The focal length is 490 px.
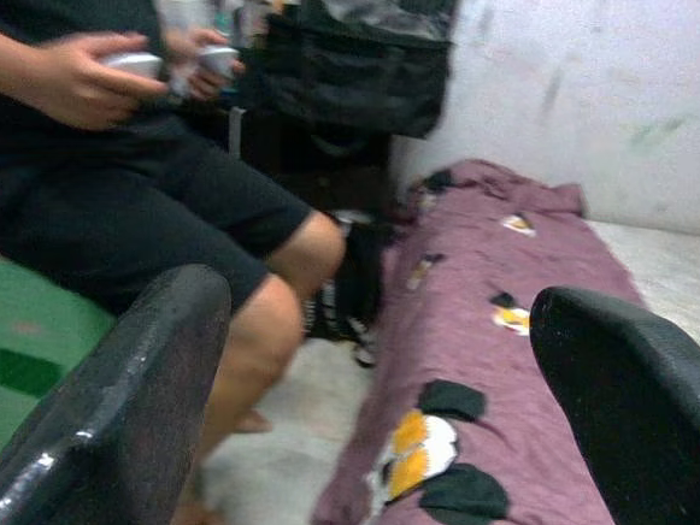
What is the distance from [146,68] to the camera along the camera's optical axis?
568mm

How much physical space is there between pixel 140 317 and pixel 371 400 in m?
0.936

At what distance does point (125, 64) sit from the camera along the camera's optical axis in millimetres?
549

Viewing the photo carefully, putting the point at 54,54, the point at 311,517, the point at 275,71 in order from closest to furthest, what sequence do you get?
the point at 54,54 → the point at 311,517 → the point at 275,71

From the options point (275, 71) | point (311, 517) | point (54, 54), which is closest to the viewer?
point (54, 54)

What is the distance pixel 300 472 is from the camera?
1023 mm

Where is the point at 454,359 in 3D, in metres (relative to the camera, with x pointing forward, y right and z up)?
(0.760, 0.164, -0.152)

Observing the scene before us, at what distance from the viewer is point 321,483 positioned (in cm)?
99.9

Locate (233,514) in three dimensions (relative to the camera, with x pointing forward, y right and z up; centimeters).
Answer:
(92.7, -22.3, -48.3)

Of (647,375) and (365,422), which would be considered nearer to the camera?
(647,375)

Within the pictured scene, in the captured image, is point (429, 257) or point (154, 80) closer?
point (154, 80)

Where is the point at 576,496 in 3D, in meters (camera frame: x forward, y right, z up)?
(0.531, 0.250, -0.259)

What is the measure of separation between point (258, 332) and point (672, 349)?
1.928 ft

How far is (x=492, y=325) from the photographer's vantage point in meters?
0.853

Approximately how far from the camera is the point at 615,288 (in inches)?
39.79

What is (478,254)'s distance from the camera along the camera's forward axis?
43.29 inches

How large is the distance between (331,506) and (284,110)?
0.855 m

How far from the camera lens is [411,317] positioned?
95.9 centimetres

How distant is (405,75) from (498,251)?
448 mm

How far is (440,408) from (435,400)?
0.059 ft

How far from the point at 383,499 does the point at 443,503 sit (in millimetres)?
98

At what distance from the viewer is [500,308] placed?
0.912 meters

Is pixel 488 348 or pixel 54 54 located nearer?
pixel 54 54
